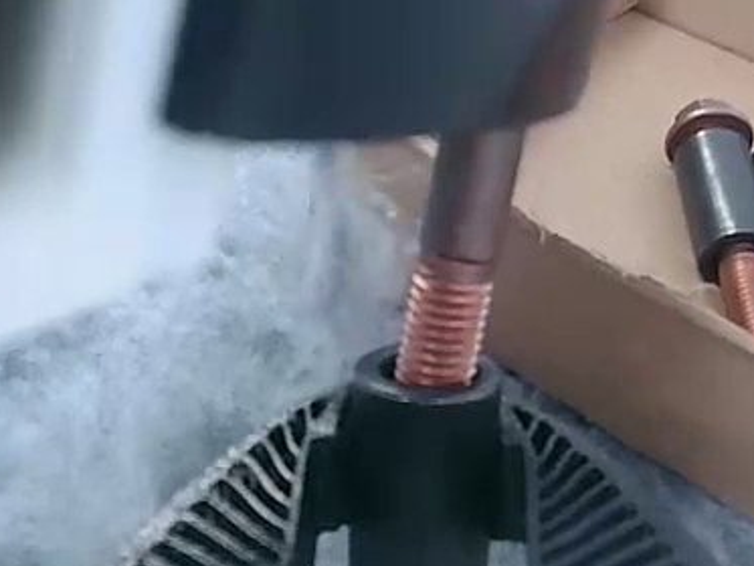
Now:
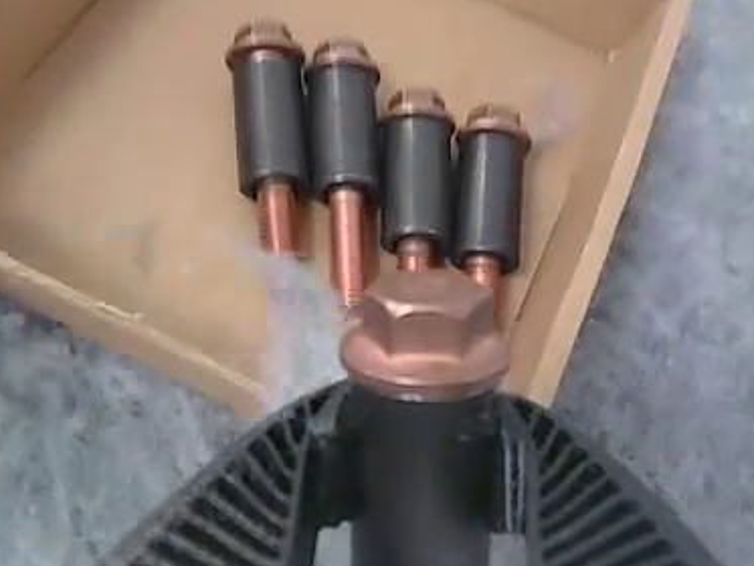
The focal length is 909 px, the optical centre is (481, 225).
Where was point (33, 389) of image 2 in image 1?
hidden
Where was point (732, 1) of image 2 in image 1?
out of view
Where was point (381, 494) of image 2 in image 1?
on the gripper
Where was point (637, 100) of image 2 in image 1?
out of view
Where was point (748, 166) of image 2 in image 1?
out of view
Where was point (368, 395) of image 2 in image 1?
on the gripper
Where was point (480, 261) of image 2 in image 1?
out of view
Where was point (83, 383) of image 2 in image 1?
hidden
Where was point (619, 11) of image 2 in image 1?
out of view
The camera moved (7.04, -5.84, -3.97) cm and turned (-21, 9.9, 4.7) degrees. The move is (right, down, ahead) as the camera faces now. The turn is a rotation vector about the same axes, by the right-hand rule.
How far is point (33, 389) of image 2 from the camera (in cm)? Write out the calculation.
Match in image 1: hidden, so can't triangulate
Estimated depth ~ 20.2 cm
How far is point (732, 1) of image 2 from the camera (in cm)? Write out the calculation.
Match in image 1: out of view, so can't triangulate
Estimated depth ~ 32.5 cm
